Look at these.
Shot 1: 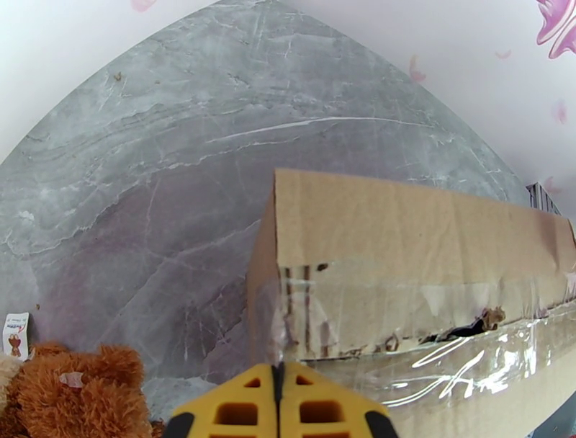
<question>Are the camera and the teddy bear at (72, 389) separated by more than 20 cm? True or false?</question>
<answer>False.</answer>
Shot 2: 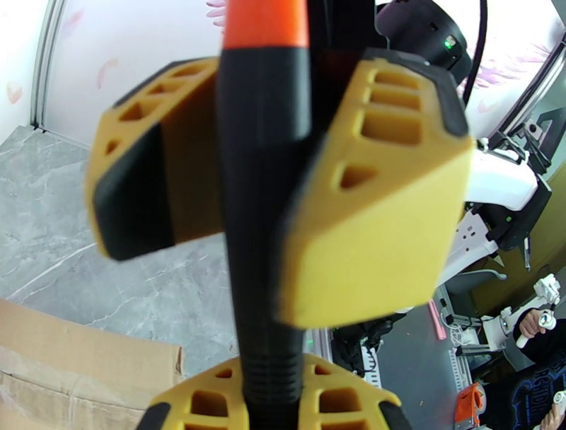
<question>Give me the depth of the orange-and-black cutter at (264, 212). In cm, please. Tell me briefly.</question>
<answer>About 4 cm.</answer>
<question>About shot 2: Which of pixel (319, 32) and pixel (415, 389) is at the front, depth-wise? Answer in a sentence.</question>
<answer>That would be pixel (319, 32).</answer>
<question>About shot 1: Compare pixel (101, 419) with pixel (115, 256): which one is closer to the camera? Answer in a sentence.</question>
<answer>Pixel (101, 419) is closer to the camera.</answer>
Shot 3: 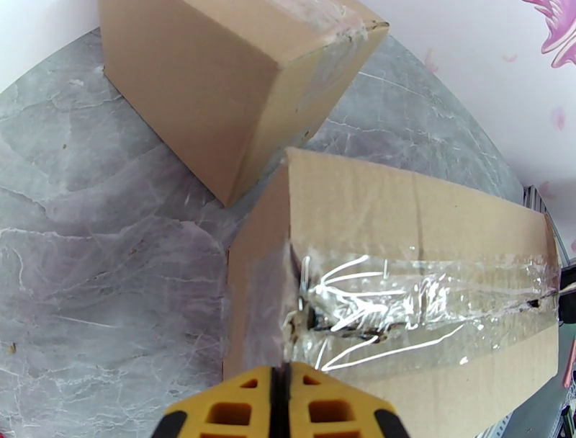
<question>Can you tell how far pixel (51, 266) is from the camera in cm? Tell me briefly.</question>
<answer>Roughly 20 cm.</answer>
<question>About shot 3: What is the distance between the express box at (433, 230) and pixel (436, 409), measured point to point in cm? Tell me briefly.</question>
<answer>10 cm or so.</answer>
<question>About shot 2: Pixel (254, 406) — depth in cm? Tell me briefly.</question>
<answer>Roughly 6 cm.</answer>
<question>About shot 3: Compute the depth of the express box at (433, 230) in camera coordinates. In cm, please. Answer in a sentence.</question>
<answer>The depth is 14 cm.</answer>
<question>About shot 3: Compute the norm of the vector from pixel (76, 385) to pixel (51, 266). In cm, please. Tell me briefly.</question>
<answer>Close to 10 cm.</answer>
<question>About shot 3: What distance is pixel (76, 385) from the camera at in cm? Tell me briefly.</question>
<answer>Somewhere near 17 cm.</answer>
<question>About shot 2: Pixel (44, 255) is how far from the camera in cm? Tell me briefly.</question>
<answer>Depth: 34 cm.</answer>
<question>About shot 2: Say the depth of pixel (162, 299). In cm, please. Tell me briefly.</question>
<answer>Depth: 41 cm.</answer>
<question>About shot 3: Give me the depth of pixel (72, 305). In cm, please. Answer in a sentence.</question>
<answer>The depth is 20 cm.</answer>
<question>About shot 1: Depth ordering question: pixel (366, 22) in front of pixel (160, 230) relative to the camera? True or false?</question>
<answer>False.</answer>
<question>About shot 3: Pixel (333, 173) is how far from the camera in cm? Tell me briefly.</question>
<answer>Depth: 13 cm.</answer>
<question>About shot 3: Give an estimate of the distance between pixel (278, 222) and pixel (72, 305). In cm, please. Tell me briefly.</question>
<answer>Around 20 cm.</answer>
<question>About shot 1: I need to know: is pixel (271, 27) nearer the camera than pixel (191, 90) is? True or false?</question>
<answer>False.</answer>
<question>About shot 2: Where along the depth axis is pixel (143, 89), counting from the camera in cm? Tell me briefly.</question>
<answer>6 cm.</answer>
